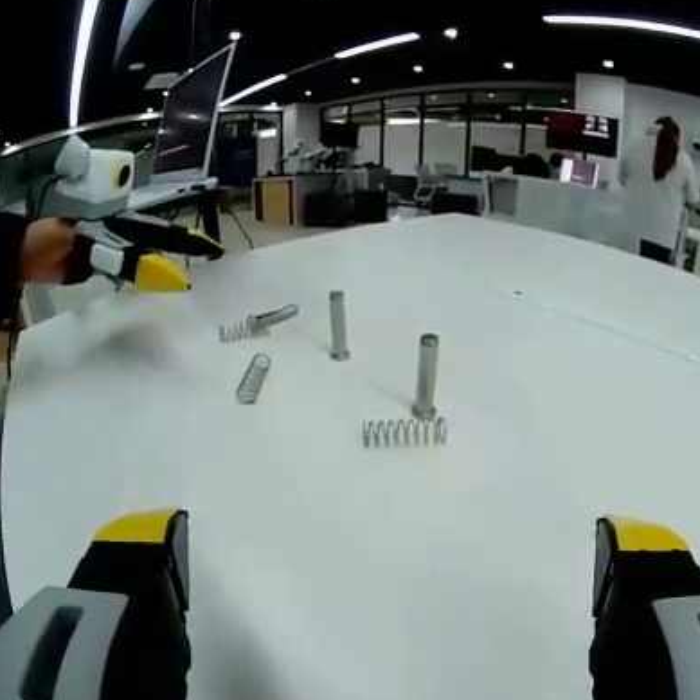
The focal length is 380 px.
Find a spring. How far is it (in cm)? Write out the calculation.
Pixel: (387, 432)
Opposite edges: (364, 434), (446, 431)
Size in the image = sqrt((446 - 364)^2 + (434 - 431)^2) = 82 px
Physical size ≈ 5.3 cm
Depth = focal length * physical size / size in the image = 380 * 5.3 / 82 = 24.6 cm
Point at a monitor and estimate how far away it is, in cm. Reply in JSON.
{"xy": [574, 130], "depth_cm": 251.0}
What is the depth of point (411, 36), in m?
3.62
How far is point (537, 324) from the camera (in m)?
0.40
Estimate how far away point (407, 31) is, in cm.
358.7
